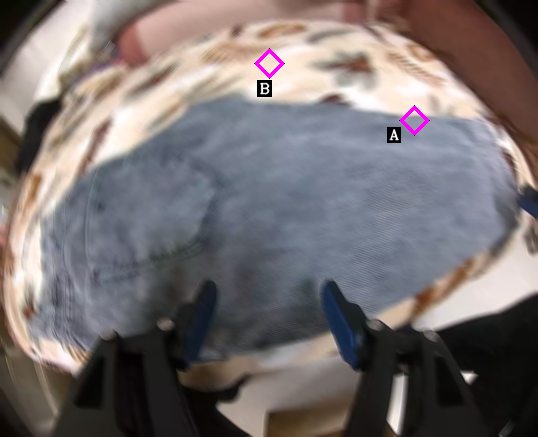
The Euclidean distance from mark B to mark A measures 23 centimeters.
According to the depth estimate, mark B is 25 centimeters from the camera.
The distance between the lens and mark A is 18 centimeters.
